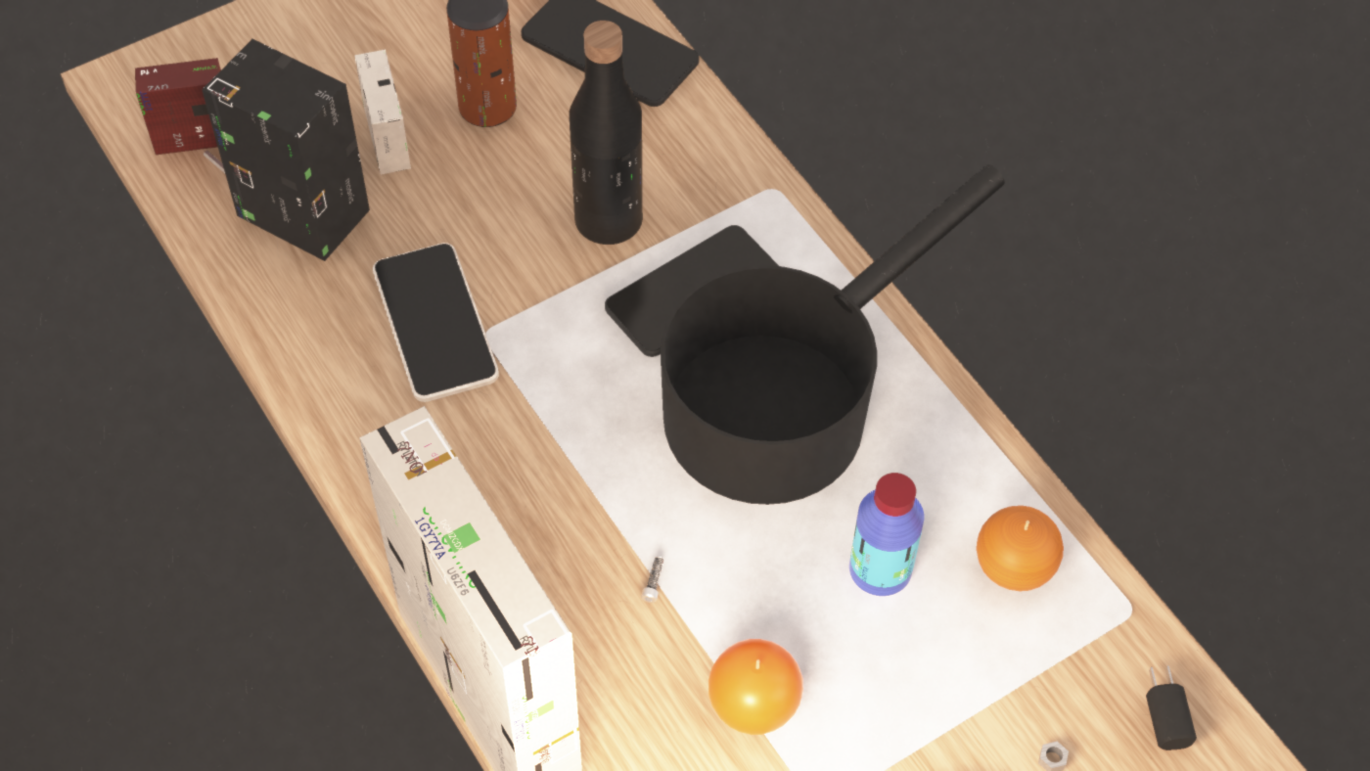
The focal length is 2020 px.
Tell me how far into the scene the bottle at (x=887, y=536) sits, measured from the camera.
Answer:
4.9 ft
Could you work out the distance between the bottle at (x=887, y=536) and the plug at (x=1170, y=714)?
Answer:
0.8 ft
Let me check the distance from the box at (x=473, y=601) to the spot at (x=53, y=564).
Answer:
4.9 ft
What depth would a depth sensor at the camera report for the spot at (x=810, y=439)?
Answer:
5.0 ft
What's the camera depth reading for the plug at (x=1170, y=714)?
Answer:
4.9 ft
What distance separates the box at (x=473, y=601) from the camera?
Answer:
4.2 ft
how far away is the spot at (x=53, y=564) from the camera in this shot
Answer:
8.6 ft
